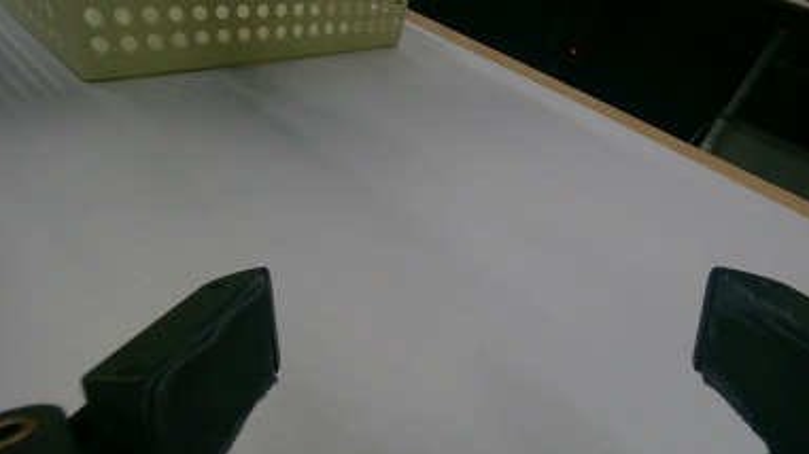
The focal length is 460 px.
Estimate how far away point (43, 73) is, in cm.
27.3
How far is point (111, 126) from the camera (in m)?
0.249
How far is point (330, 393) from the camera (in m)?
0.162
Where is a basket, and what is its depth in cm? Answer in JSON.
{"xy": [134, 37], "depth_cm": 28.0}
